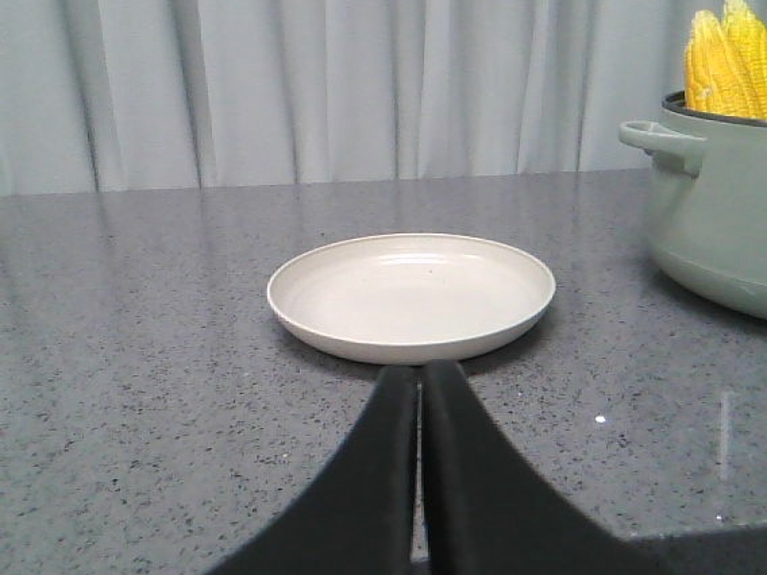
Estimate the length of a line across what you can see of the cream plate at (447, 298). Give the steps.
Real size ≈ 18.7 cm
Opposite edges: (268, 298), (551, 298)
Apparent size = 551 − 268 = 283 px
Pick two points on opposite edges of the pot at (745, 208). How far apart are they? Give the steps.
Real size ≈ 12.1 cm
Opposite edges: (727, 305), (763, 120)
Apparent size = √((763 − 727)² + (305 − 120)²) = 188 px
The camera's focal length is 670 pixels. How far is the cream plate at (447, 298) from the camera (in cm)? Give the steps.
Depth = focal length × real size / apparent size = 670 × 18.7 / 283 = 44.3 cm
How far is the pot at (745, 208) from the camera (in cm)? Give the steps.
Depth = focal length × real size / apparent size = 670 × 12.1 / 188 = 43.1 cm
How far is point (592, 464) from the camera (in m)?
0.318
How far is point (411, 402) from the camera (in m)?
0.100
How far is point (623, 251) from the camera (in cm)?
59.2
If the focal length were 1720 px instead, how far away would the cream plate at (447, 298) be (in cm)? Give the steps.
Depth = focal length × real size / apparent size = 1720 × 18.7 / 283 = 113.7 cm
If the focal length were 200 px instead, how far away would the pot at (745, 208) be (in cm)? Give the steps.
Depth = focal length × real size / apparent size = 200 × 12.1 / 188 = 12.9 cm
